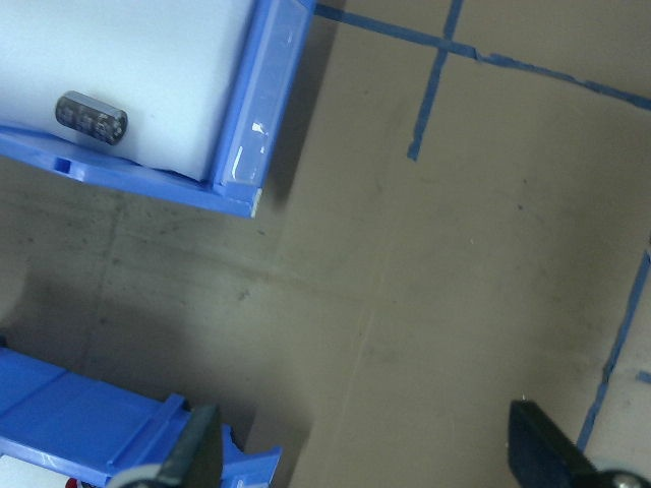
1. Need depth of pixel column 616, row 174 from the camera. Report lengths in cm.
approximately 42.7 centimetres
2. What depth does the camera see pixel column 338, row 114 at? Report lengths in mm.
approximately 425 millimetres
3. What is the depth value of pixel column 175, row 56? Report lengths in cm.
approximately 39.9 centimetres
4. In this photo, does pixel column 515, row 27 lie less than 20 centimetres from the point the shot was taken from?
no
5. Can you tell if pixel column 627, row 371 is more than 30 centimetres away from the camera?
yes
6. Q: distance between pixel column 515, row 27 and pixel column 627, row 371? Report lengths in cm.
approximately 33.7 centimetres
